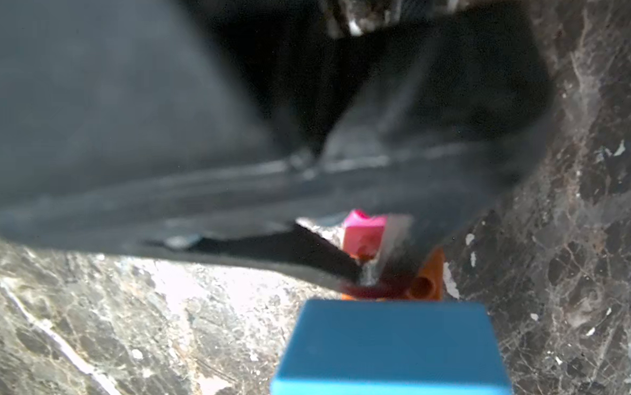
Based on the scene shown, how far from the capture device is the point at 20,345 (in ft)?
0.632

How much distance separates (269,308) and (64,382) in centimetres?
11.1

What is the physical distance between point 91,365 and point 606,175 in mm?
241

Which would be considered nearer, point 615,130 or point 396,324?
point 396,324

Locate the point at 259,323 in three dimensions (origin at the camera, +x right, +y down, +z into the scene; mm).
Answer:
(-23, 54, 169)

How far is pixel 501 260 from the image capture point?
5.50 inches

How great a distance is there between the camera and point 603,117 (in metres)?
0.114

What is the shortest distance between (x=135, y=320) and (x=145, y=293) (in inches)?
0.64

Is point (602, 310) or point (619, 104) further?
point (602, 310)

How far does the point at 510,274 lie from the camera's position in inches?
5.55

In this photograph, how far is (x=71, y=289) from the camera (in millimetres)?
176

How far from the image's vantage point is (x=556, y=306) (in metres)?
0.143

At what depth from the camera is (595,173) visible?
12.1 centimetres

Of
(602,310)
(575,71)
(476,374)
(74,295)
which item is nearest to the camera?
(476,374)

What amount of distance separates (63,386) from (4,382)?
0.027 metres

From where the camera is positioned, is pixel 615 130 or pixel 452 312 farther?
pixel 615 130

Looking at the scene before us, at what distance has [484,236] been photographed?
0.137 m

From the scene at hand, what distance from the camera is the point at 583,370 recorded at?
153 millimetres

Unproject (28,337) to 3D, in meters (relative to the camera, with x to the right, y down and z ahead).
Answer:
(-0.126, 0.060, 0.190)

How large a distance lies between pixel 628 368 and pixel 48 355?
0.280m

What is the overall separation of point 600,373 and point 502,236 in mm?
95

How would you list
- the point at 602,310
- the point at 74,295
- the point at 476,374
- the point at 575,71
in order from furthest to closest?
the point at 74,295 → the point at 602,310 → the point at 575,71 → the point at 476,374

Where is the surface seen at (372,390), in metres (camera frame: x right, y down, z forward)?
(0.008, 0.024, 0.046)
